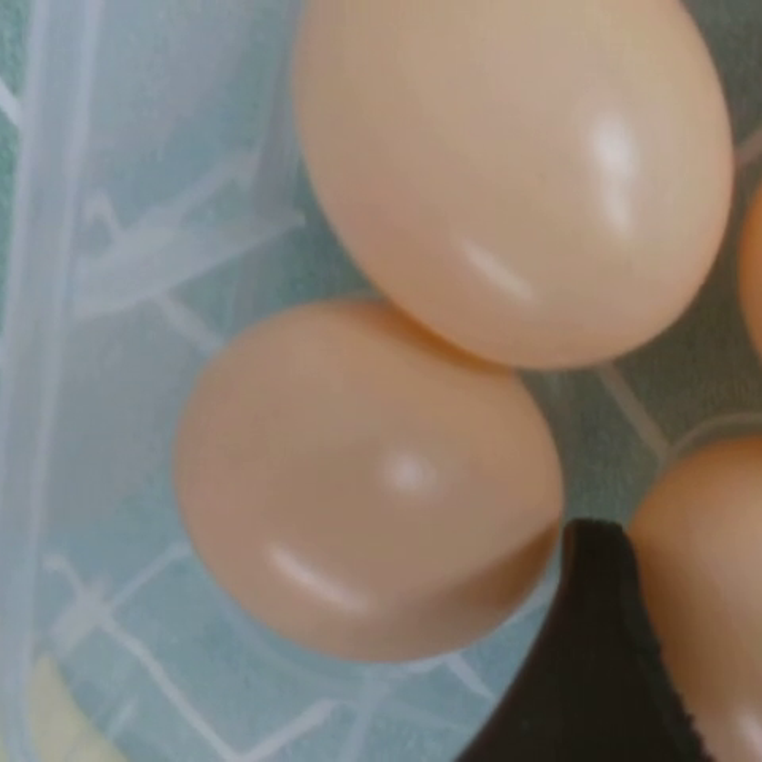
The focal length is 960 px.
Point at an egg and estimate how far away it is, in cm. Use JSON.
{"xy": [518, 159], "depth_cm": 8.5}
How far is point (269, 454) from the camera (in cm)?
10.3
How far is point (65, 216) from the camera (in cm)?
15.1
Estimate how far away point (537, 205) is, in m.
0.086
